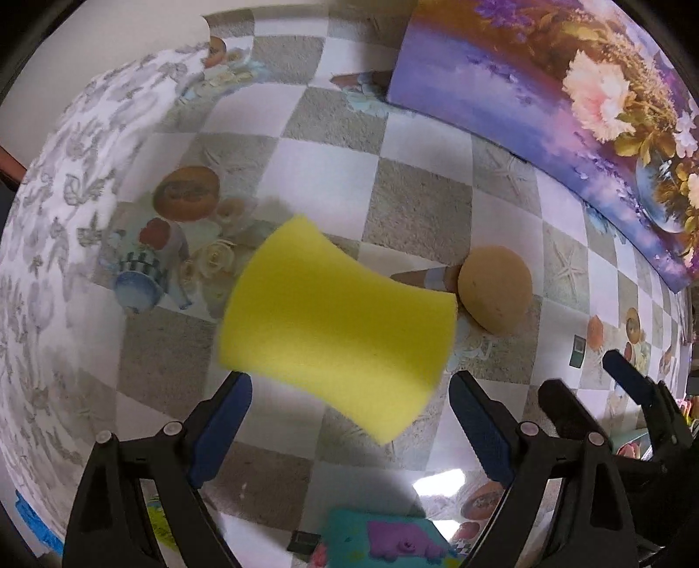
Question: the yellow sponge how wide
Answer: Approximately 57 millimeters

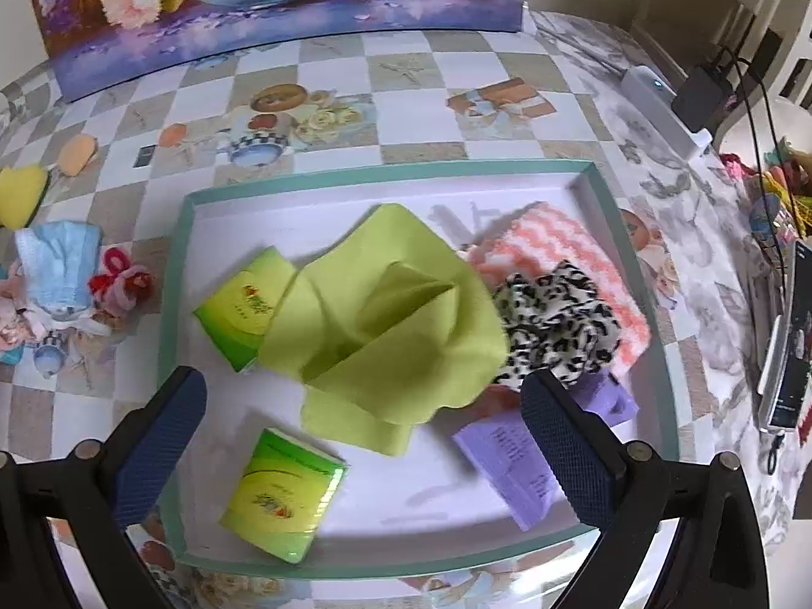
Question: the green cloth at (388, 328) how wide
Answer: Approximately 119 millimeters

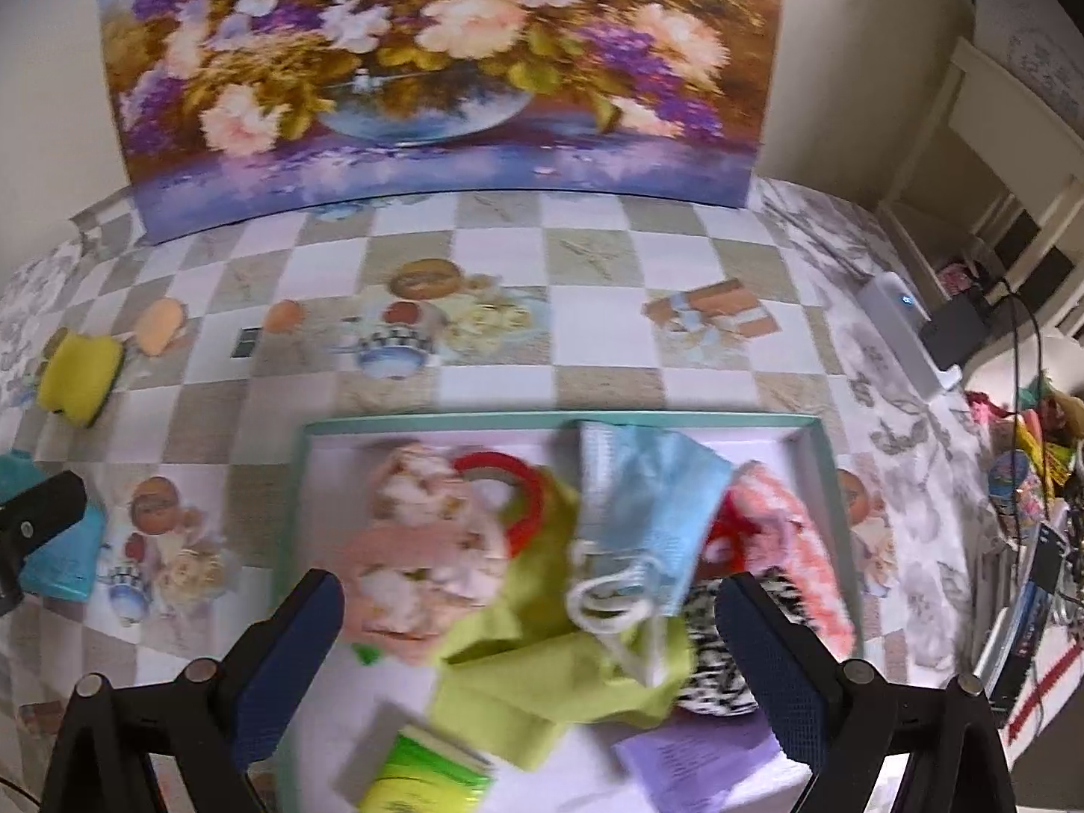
Question: the blue face mask how wide
Answer: Approximately 57 millimeters

